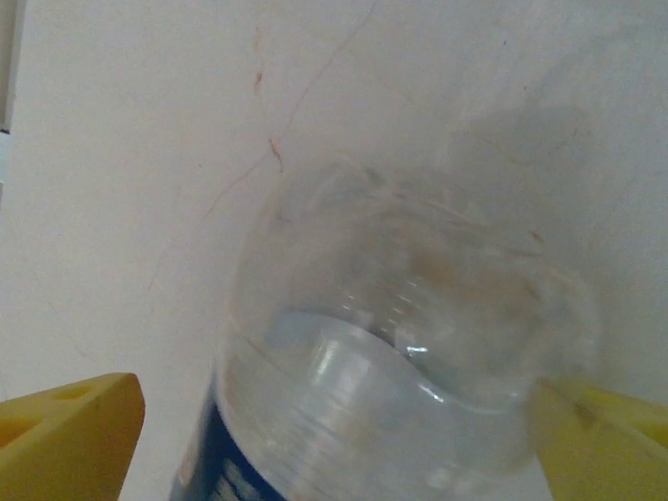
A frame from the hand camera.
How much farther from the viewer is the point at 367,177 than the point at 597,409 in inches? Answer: 1.4in
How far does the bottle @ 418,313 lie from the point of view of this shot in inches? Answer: 4.3in
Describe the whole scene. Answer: A clear, rounded plastic container, probably a bottle, fills the lower middle of the view, with a white and blue label or wrapper around it. Yellow gripper fingers reach in from the lower left and lower right. The pale surface behind has thin, reddish-brown, crack-like lines and some faint shadows.
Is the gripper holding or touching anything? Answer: The clear plastic container is between the fingers, and the right one looks very close to it, but it's not clear whether they're touching it.
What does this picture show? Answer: A blurry, clear plastic container with a white and blue label is seen up close between two yellow gripper fingers, over a pale surface.
